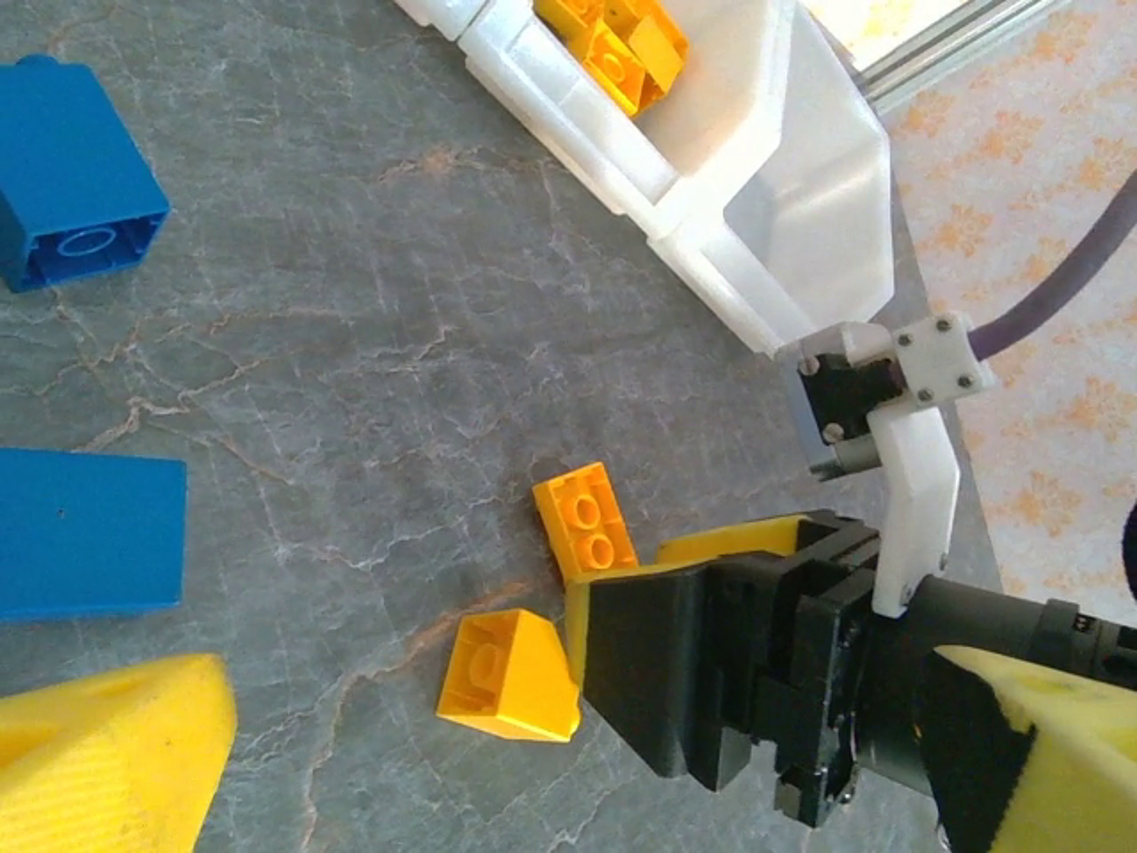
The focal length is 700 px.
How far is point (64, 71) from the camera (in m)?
0.16
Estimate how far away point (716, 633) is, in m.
0.18
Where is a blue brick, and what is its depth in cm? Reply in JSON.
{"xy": [84, 205], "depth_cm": 15.6}
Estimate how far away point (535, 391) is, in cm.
28.0
